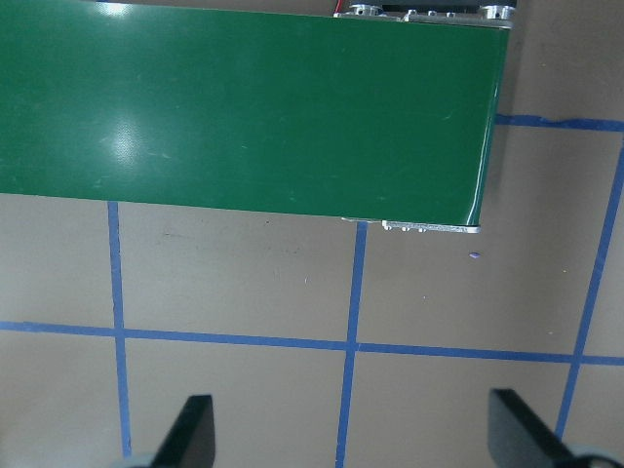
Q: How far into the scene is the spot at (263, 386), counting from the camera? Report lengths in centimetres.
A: around 49.0 cm
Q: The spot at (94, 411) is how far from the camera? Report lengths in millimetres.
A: around 503 mm
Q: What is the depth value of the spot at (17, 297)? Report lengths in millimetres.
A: around 467 mm
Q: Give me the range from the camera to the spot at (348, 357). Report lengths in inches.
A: around 18.8 in
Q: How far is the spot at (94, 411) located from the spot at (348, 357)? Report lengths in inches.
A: around 11.5 in
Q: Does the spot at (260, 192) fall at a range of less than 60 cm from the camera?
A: yes
